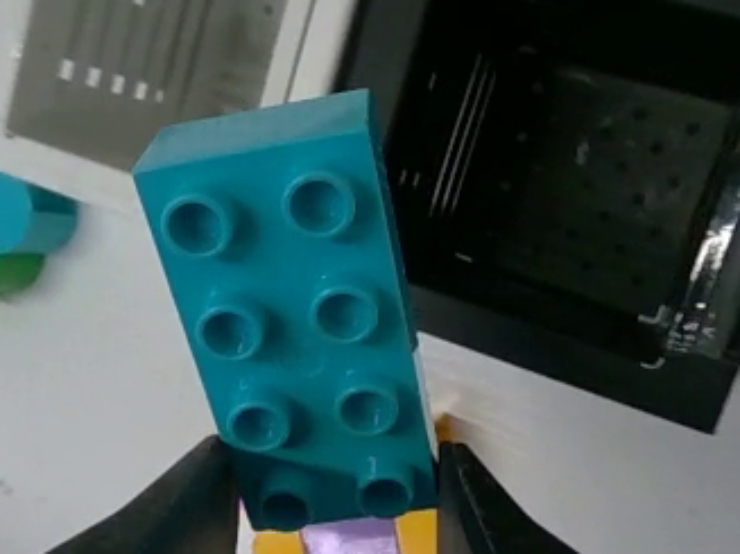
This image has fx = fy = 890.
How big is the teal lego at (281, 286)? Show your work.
True size ≈ 6.5 cm
Opposite edges: (247, 111), (327, 521)
Size in pixels = sqrt((327 - 247)^2 + (521 - 111)^2) = 418 px
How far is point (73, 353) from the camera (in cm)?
40.0
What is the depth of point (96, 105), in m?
0.276
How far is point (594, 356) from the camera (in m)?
0.200
